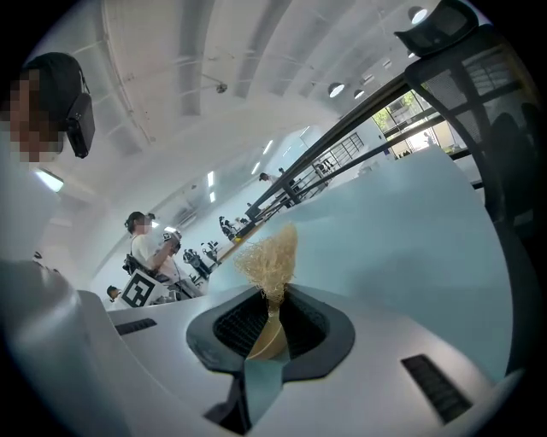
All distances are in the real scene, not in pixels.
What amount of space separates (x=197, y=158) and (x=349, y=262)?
3150 mm

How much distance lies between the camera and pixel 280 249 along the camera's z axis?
0.097 metres

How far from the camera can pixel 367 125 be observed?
437.5 centimetres

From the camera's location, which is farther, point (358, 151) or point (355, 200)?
point (358, 151)

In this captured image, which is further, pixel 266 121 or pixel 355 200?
pixel 266 121

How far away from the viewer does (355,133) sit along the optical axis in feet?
15.708

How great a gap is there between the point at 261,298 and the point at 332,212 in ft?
1.159

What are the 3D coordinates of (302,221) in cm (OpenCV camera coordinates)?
(11.2, 1.1, 51.5)

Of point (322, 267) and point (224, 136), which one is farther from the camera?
point (224, 136)

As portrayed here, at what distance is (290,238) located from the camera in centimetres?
10.0

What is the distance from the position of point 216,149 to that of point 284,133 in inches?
84.35

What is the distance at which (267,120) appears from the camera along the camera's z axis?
10.423ft

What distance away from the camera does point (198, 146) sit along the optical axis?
2.365m

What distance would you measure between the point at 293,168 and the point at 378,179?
28.29 inches

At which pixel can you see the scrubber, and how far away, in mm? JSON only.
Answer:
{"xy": [269, 252], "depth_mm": 97}

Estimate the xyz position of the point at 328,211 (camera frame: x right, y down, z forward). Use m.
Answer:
(0.181, -0.025, 0.414)

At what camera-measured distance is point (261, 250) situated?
98mm

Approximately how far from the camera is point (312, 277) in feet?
0.688
